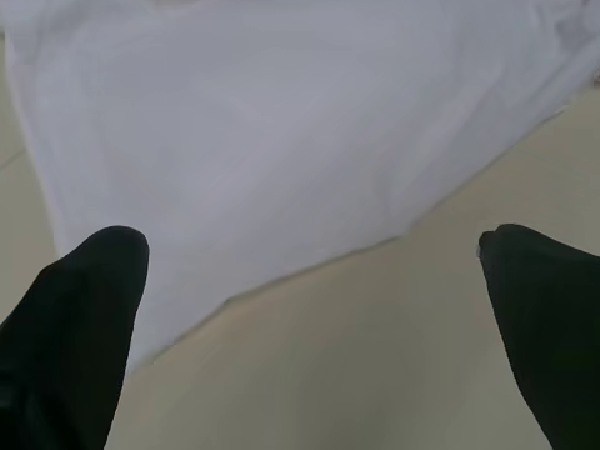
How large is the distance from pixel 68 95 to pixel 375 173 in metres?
0.20

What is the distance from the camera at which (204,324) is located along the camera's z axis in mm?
208

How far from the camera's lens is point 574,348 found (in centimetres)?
7.2

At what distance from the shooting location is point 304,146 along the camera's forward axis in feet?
0.80

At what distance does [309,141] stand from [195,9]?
13.8cm

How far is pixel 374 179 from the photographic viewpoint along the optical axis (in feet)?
0.76

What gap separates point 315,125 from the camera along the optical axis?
248 millimetres

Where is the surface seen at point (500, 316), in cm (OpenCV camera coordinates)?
(3.7, 1.7, 9.5)

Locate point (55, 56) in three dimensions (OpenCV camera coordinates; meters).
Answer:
(-0.162, -0.112, 0.313)

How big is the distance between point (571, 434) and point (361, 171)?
0.551 ft

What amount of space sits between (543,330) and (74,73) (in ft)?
1.02

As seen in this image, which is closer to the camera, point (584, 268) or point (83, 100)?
point (584, 268)

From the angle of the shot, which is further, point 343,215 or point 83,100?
point 83,100

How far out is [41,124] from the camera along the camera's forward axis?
11.25 inches

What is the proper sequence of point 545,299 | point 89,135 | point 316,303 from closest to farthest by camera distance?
point 545,299 → point 316,303 → point 89,135

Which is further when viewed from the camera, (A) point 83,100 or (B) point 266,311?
(A) point 83,100

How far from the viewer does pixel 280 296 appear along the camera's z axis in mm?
210

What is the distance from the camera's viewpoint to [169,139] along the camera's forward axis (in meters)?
0.26

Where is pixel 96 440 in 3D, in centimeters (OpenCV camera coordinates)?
(-2.9, 3.1, 6.9)

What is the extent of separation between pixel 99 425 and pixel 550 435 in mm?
69

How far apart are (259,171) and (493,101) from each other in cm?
11.9

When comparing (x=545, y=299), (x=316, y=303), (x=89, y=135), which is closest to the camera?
(x=545, y=299)

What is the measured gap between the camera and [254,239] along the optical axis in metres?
0.22
